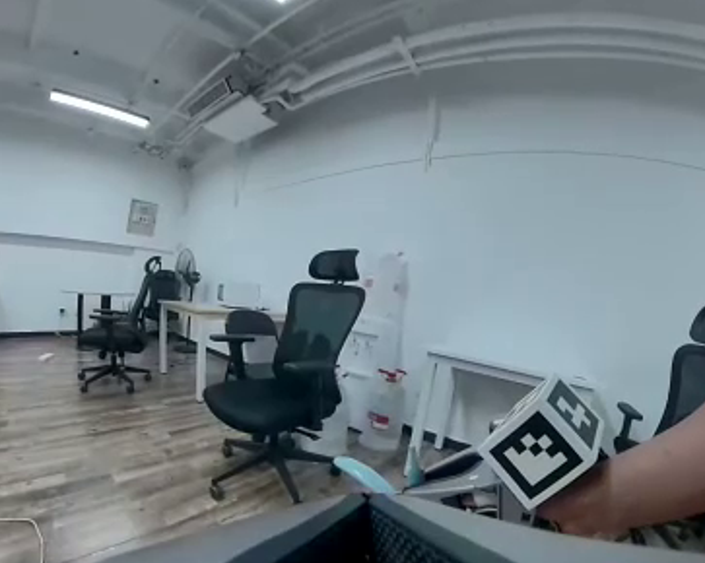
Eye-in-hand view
[INFO] real distance the surface at column 488, row 247 to the surface at column 377, row 187: 107 cm
[INFO] depth reading for the surface at column 488, row 247: 191 cm
[INFO] viewer distance to the surface at column 377, row 187: 251 cm
